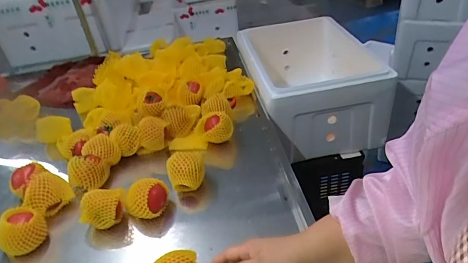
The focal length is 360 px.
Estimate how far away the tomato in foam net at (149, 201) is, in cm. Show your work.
Opposite edges: (124, 199), (168, 199)
Actual size ≈ 8.9 cm
Size in the image = 168 − 124 = 44 px
Depth = focal length × actual size / size in the image = 360 × 8.9 / 44 = 72.8 cm
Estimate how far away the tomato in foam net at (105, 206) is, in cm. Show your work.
Opposite edges: (79, 209), (125, 209)
Actual size ≈ 9.0 cm
Size in the image = 125 − 79 = 46 px
Depth = focal length × actual size / size in the image = 360 × 9.0 / 46 = 70.4 cm
